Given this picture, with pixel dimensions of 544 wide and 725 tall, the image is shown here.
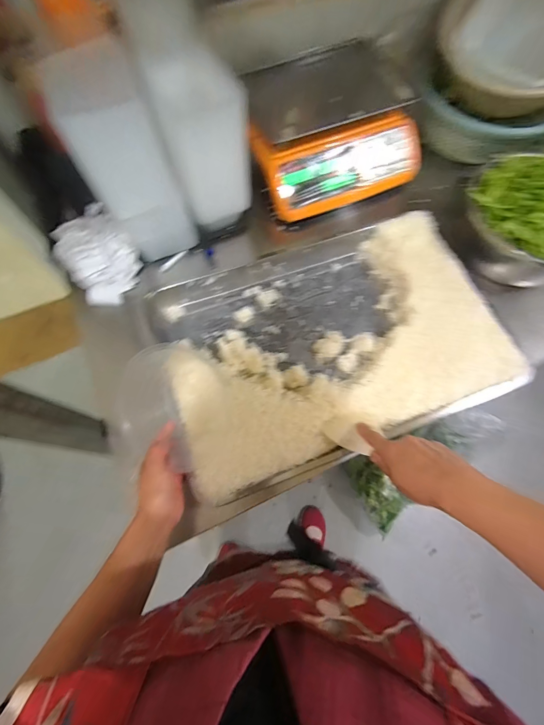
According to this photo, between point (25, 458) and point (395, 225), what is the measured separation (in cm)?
158.8

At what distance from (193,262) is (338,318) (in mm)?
334

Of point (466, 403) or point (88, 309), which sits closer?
point (466, 403)

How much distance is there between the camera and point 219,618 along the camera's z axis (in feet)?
0.702

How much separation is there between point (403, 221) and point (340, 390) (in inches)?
15.17

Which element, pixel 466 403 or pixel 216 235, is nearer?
pixel 466 403

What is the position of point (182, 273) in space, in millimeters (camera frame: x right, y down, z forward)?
(-192, -192, 680)

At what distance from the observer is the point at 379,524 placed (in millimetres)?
1112

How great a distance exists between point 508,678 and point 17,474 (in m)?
1.907

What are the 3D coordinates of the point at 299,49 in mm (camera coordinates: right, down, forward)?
(63, -706, 712)

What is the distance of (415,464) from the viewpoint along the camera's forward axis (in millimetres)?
361

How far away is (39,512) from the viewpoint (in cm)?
138.4

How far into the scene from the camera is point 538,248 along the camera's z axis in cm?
53.6

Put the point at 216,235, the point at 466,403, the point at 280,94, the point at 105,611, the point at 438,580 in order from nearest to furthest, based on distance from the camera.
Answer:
1. the point at 105,611
2. the point at 466,403
3. the point at 216,235
4. the point at 280,94
5. the point at 438,580

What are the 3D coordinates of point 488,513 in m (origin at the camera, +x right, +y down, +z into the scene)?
(0.200, 0.140, 0.292)

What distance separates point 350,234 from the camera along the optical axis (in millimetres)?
662

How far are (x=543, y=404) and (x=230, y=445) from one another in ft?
5.603

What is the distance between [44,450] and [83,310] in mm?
1072

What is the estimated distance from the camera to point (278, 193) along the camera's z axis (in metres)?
0.658

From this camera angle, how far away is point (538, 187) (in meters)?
0.537

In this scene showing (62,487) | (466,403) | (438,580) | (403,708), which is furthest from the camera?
(62,487)

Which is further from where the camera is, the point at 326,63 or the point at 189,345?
the point at 326,63

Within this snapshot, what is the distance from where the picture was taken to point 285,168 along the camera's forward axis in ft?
2.113
